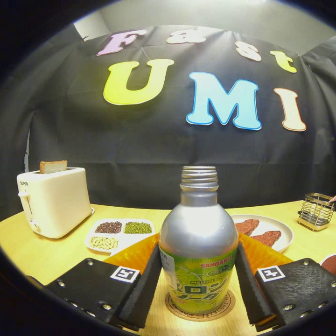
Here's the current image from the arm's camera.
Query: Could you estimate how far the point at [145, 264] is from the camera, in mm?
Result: 86 mm, roughly.
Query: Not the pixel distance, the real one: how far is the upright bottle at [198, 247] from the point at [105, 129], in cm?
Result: ~57.2 cm
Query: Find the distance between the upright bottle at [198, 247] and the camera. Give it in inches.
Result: Depth: 3.3 in.
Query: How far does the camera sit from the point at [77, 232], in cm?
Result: The camera is 31.0 cm from the point at [77, 232].
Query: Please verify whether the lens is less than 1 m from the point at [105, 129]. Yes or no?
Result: yes
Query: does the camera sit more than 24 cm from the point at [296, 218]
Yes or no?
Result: yes
